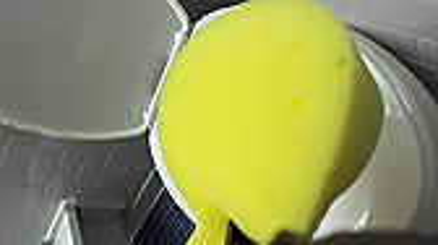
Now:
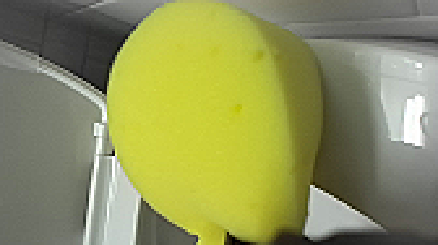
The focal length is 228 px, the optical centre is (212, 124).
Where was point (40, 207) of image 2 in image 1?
[136, 74]
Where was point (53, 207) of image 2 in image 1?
[142, 77]
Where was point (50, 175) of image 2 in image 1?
[146, 58]
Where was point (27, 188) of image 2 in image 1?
[133, 61]
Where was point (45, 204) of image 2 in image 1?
[139, 74]
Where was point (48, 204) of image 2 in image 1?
[140, 74]
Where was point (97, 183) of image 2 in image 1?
[170, 71]
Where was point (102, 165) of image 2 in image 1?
[176, 61]
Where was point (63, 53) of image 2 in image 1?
out of view
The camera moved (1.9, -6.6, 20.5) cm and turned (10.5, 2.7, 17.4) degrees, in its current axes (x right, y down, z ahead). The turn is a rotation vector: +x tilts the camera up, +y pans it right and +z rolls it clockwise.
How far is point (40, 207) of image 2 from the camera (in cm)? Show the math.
Same point in image 1: (136, 74)
Lens distortion: small
Without the rotation = (136, 74) rotated by (-10.5, -2.7, -17.4) degrees = (120, 142)
Disparity in x = 120 - 40 = 80 px
Pixels from centre = 120 - 212 = -92 px
Depth = (focal length * move right - pixels from centre * move ahead) / disparity = (228 * 1.9 - (-92) * 20.5) / 80 = (433.2 - (-1886)) / 80 = 2319.2 / 80 = 29.0 cm
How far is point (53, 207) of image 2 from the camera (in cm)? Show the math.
Same point in image 1: (142, 77)
Lens distortion: small
Without the rotation = (142, 77) rotated by (-10.5, -2.7, -17.4) degrees = (126, 143)
Disparity in x = 126 - 53 = 73 px
Pixels from centre = 126 - 212 = -86 px
Depth = (focal length * move right - pixels from centre * move ahead) / disparity = (228 * 1.9 - (-86) * 20.5) / 73 = (433.2 - (-1763)) / 73 = 2196.2 / 73 = 30.1 cm
